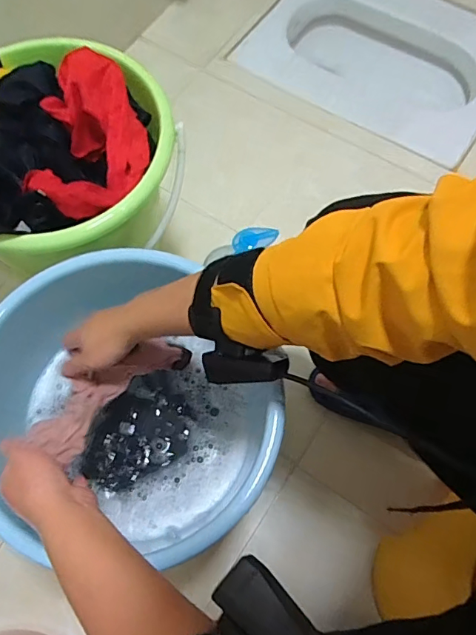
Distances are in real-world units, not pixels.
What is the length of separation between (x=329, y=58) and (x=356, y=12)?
11.0 centimetres

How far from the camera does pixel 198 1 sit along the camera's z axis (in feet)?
3.525

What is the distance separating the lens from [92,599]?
0.841 ft

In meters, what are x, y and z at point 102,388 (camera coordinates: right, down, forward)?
(-0.150, 0.078, 0.498)

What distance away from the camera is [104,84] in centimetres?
59.1

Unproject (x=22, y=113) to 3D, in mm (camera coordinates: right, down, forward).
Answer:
(-277, -259, 598)

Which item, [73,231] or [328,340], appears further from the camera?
[73,231]

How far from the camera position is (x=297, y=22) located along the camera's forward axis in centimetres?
112.5

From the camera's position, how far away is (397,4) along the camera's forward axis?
111.7 centimetres

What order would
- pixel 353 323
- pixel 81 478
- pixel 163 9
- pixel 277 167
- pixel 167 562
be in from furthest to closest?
pixel 163 9, pixel 277 167, pixel 81 478, pixel 167 562, pixel 353 323

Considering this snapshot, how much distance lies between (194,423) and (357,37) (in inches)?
40.05

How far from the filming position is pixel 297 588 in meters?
0.700

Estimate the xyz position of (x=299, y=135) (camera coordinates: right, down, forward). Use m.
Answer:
(0.119, -0.361, 0.986)

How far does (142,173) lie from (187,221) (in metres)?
0.318

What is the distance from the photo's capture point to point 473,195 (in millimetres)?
257

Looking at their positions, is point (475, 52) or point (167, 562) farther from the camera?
point (475, 52)

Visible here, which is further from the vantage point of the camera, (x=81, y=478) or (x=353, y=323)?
(x=81, y=478)

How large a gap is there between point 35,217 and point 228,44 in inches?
27.98

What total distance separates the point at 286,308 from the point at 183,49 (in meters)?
0.904

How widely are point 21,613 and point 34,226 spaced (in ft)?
1.849

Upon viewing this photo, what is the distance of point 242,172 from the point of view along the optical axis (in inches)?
37.40

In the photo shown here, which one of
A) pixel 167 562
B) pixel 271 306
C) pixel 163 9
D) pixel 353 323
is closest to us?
pixel 353 323

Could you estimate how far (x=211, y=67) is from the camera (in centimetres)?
102.5
